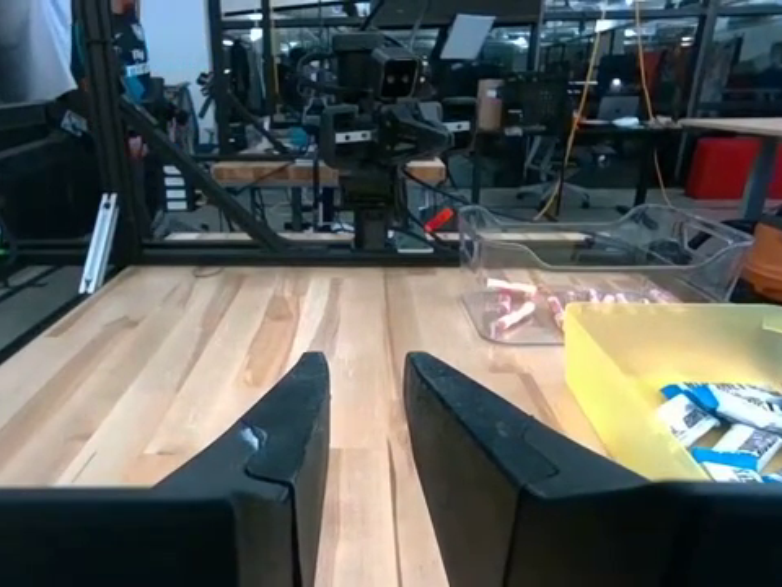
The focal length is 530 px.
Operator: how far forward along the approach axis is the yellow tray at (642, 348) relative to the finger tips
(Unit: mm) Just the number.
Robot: 309
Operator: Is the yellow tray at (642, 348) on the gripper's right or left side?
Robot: right
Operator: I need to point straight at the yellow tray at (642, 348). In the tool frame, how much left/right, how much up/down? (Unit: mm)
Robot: right by 257; down by 149
